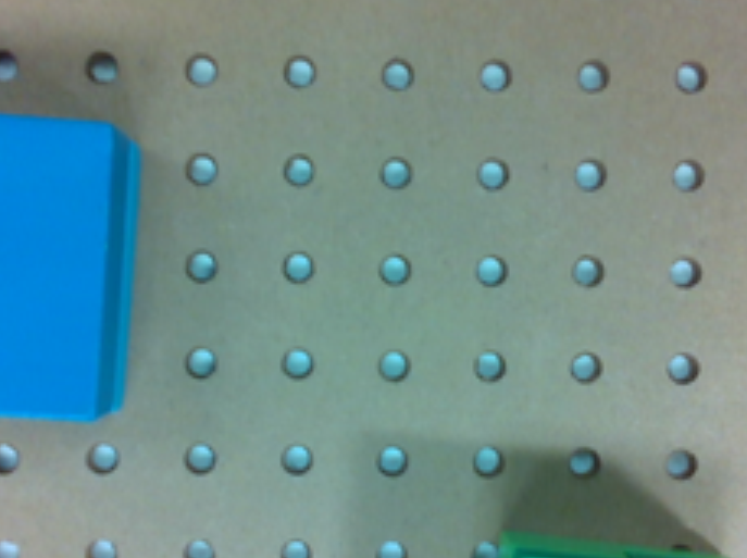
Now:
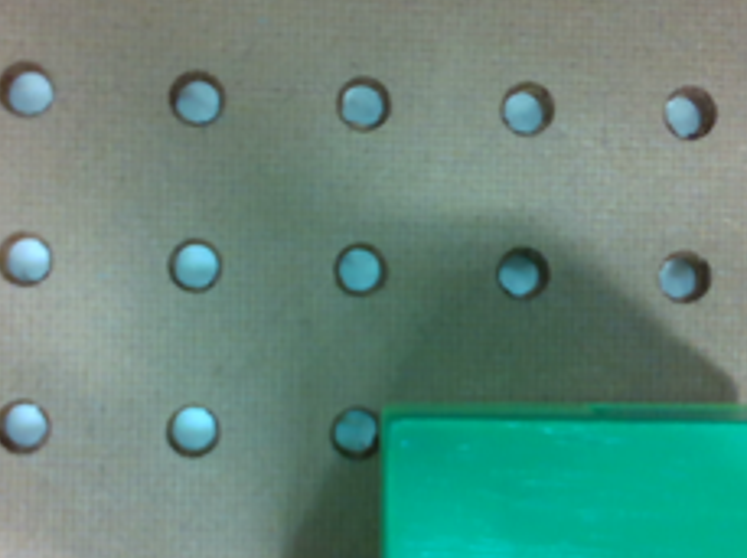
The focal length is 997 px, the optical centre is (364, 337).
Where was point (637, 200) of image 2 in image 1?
[652, 420]
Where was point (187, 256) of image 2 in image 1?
[387, 452]
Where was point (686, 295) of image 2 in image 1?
[682, 474]
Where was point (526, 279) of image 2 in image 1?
[586, 463]
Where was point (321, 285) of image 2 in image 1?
[465, 471]
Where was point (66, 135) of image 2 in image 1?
[320, 388]
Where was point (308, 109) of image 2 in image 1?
[457, 370]
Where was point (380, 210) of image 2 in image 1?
[499, 427]
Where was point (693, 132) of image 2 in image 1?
[685, 378]
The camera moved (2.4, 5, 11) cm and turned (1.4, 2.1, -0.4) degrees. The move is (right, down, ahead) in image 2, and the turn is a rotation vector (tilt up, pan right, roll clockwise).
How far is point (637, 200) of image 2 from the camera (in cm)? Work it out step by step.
In image 1: (652, 420)
Lens distortion: small
With the camera's turn undone = (652, 420) rotated by (-1.4, -2.1, 0.4) degrees = (613, 446)
Shift in y = 446 − 200 = 246 px
Pixels from centre = 446 − 337 = 109 px
Depth = (focal length × move down − pixels from centre × move ahead) / shift = (997 × 5 − 109 × 11) / 246 = (4985 − 1199) / 246 = 3786 / 246 = 15.4 cm
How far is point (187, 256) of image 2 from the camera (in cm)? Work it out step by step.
In image 1: (387, 452)
Lens distortion: small
With the camera's turn undone = (387, 452) rotated by (-1.4, -2.1, 0.4) degrees = (350, 477)
Shift in y = 477 − 256 = 221 px
Pixels from centre = 477 − 337 = 140 px
Depth = (focal length × move down − pixels from centre × move ahead) / shift = (997 × 5 − 140 × 11) / 221 = (4985 − 1540) / 221 = 3445 / 221 = 15.6 cm
